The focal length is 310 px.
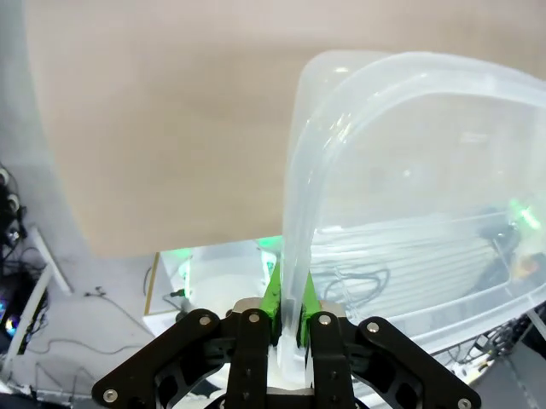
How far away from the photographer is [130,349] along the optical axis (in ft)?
6.380

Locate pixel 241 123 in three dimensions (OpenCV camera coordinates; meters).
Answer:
(-0.034, -0.091, 0.317)

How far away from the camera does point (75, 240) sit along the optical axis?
4.720 feet

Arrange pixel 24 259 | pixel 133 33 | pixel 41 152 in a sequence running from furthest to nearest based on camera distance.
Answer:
pixel 24 259 → pixel 41 152 → pixel 133 33

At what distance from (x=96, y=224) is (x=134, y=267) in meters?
1.369

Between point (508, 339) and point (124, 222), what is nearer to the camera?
point (124, 222)

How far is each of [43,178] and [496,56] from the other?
1.727 metres

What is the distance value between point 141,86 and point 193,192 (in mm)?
135

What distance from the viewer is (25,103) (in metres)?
1.044

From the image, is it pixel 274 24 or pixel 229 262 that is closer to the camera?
pixel 274 24

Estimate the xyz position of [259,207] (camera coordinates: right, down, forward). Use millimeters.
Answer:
(-16, -2, 376)

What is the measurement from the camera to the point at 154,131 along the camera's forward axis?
306 mm

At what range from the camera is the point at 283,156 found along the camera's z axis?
0.344 metres

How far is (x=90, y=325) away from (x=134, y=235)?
193.6cm

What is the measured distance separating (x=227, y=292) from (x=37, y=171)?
1379mm

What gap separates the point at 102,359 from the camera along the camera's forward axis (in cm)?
199.0

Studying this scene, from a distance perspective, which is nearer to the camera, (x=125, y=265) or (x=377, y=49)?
(x=377, y=49)

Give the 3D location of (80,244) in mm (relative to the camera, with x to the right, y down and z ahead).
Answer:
(-1044, 191, 1450)

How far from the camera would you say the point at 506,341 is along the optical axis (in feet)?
2.783

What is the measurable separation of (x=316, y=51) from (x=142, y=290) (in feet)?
5.645

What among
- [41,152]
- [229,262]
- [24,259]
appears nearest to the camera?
[229,262]

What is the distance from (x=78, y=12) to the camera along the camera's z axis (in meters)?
0.222

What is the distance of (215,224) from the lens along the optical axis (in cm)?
38.0
